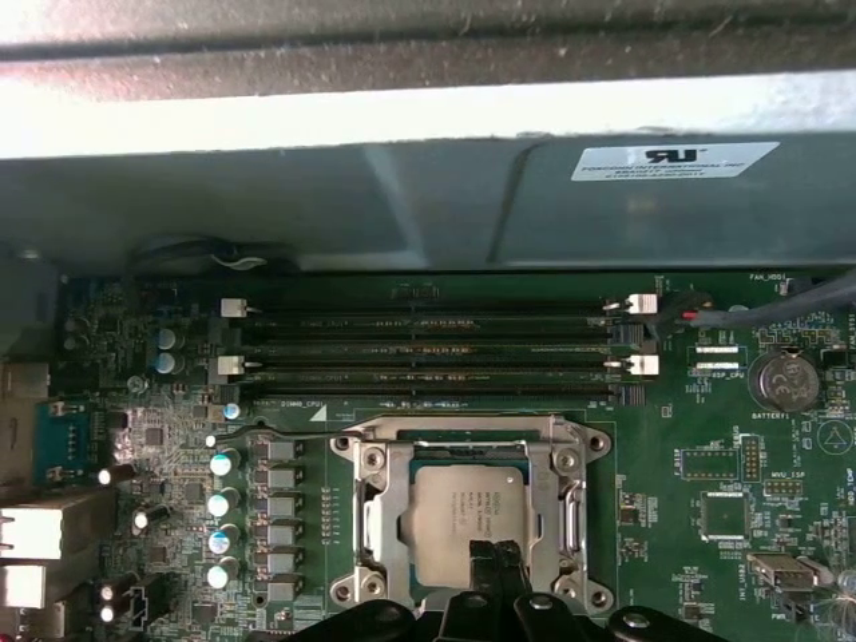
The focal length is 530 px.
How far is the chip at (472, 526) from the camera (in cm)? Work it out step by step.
Actual size ≈ 4.4 cm
Endpoints: (401, 526), (526, 526)
Size in the image = 526 − 401 = 125 px
Distance from the camera = focal length × actual size / size in the image = 530 × 4.4 / 125 = 18.7 cm
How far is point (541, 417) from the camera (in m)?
0.194
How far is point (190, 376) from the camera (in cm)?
20.5
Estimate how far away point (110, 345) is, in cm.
20.9
